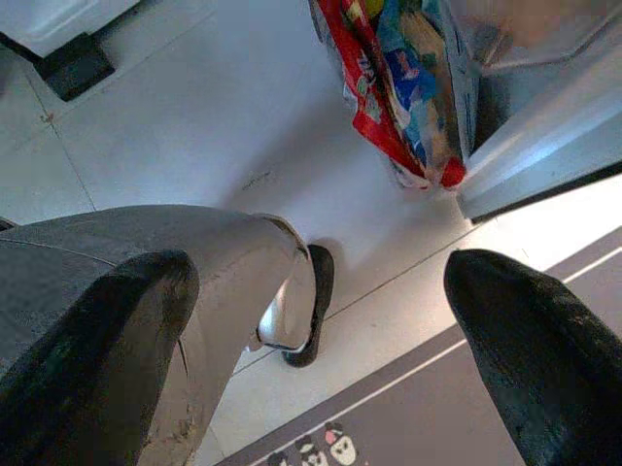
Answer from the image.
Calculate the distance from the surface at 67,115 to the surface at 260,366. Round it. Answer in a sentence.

The segment joining the surface at 67,115 and the surface at 260,366 has a length of 0.57 metres.

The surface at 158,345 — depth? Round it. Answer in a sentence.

The camera is separated from the surface at 158,345 by 0.08 metres.

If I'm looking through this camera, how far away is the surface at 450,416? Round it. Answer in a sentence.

Looking through the camera, the surface at 450,416 is about 0.60 metres away.

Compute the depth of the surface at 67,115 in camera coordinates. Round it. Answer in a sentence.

Seen from the camera, the surface at 67,115 lies at a depth of 0.71 metres.

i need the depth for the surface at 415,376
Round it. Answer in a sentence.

The camera sees the surface at 415,376 at a depth of 0.61 metres.

